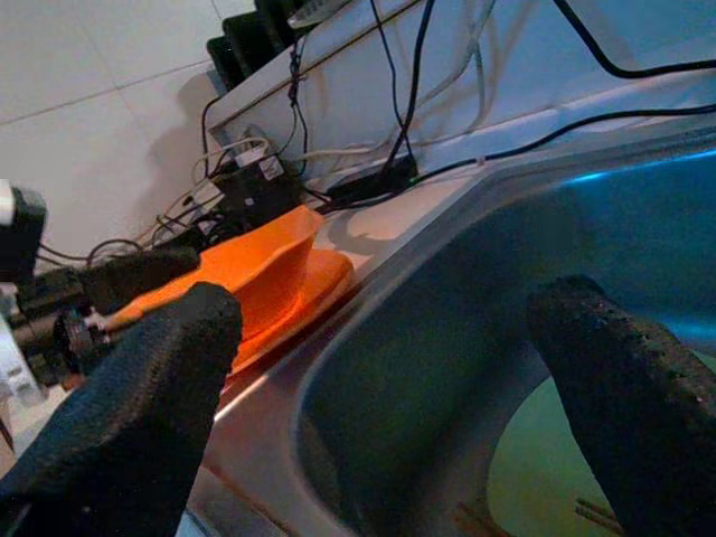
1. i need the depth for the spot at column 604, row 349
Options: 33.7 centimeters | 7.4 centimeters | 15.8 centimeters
7.4 centimeters
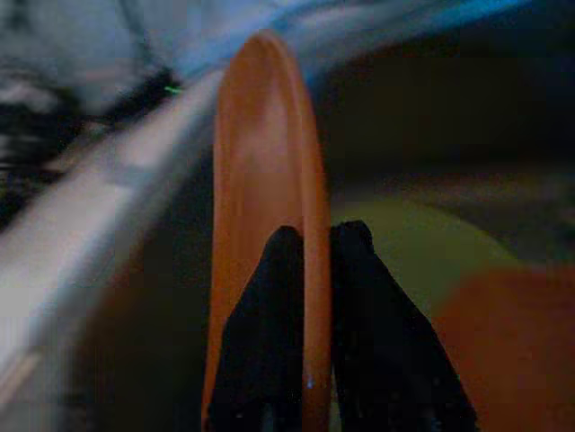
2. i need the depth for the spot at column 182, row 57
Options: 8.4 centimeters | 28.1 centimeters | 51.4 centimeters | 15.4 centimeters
51.4 centimeters
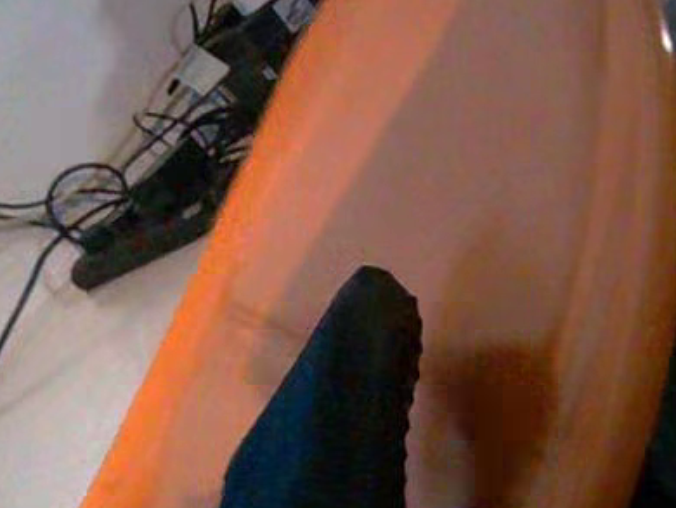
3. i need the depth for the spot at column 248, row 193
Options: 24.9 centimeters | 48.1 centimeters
24.9 centimeters
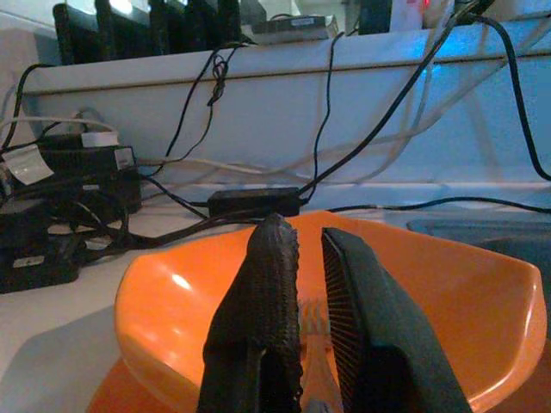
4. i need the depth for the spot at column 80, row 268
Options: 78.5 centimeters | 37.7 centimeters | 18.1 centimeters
37.7 centimeters
